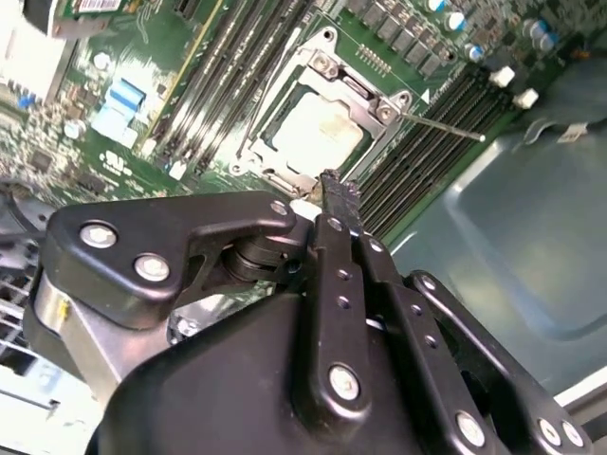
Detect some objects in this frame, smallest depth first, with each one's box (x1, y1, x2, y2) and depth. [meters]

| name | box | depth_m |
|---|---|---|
| gray metal panel | [392, 134, 607, 394] | 0.183 |
| black memory slot | [191, 2, 293, 161] | 0.195 |
| green motherboard | [0, 0, 607, 236] | 0.215 |
| black memory slot | [365, 89, 509, 236] | 0.220 |
| black memory slot | [361, 90, 486, 219] | 0.229 |

